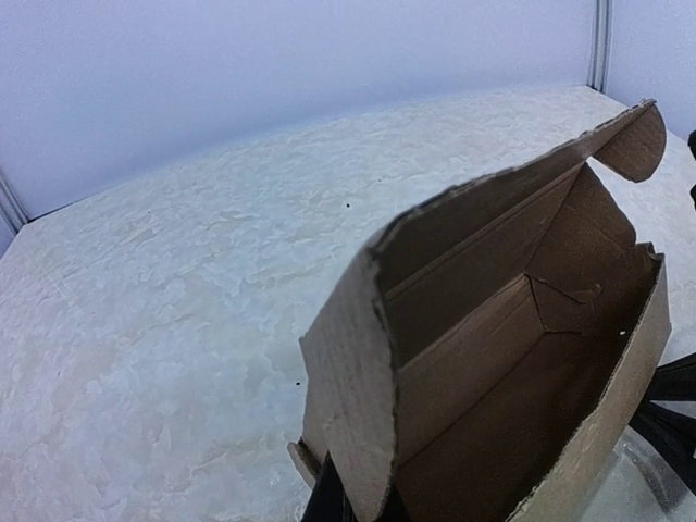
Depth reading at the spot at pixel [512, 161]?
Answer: I'd say 16.0 inches.
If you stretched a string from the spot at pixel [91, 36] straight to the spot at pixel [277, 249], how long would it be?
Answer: Roughly 18.0 inches.
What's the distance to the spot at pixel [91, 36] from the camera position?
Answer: 16.2 inches or so.
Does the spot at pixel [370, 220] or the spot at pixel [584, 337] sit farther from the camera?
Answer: The spot at pixel [370, 220] is farther.
